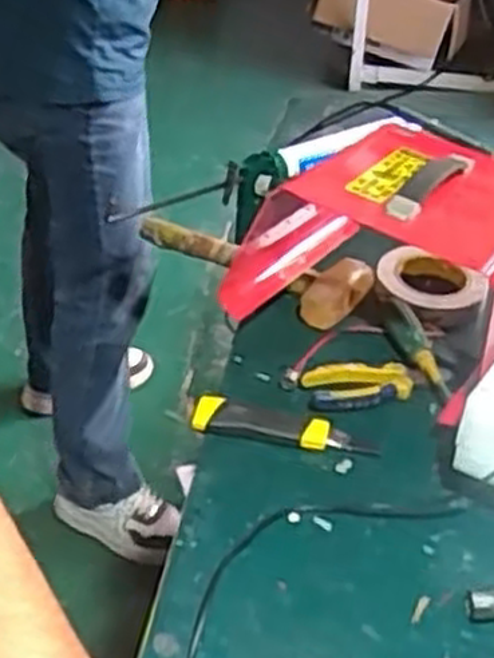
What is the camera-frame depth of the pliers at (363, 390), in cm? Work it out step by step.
Edge pixels: (298, 385), (413, 375)
Actual size across the view: about 11.5 cm
Size in pixels = sqrt((413 - 298)^2 + (385 - 375)^2) = 115 px
Focal length: about 960 px
Distance from the camera = focal length * actual size / size in pixels = 960 * 11.5 / 115 = 96.0 cm
